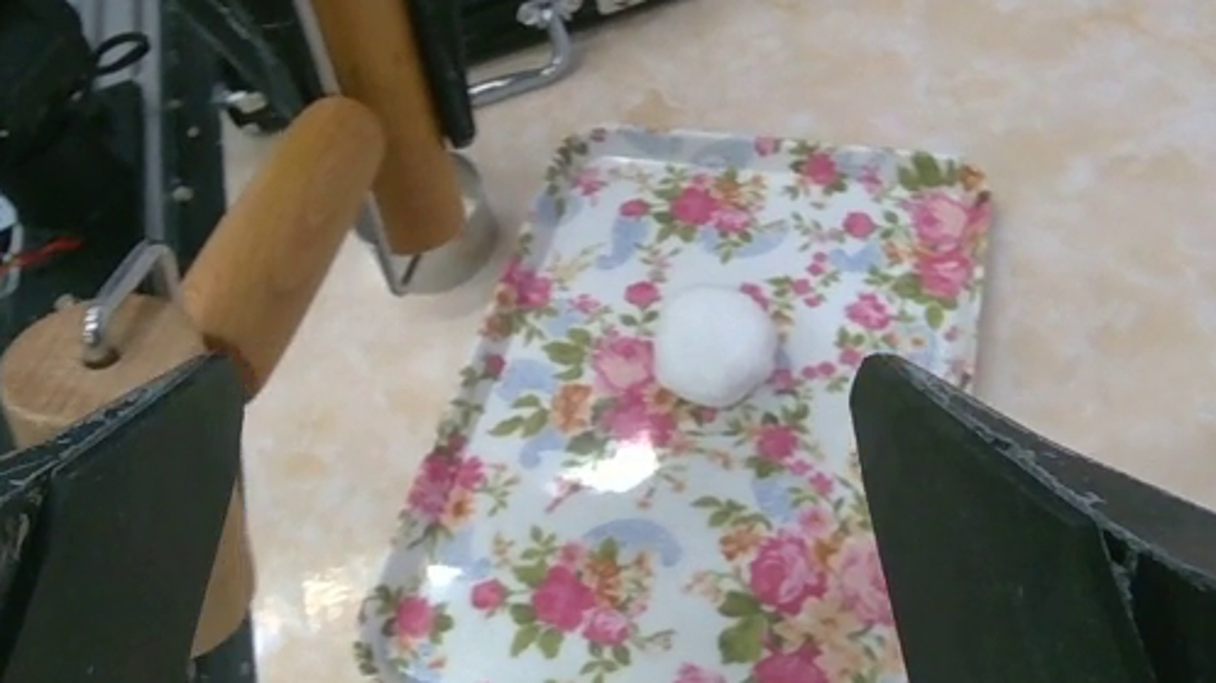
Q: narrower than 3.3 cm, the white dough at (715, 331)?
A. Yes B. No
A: B.
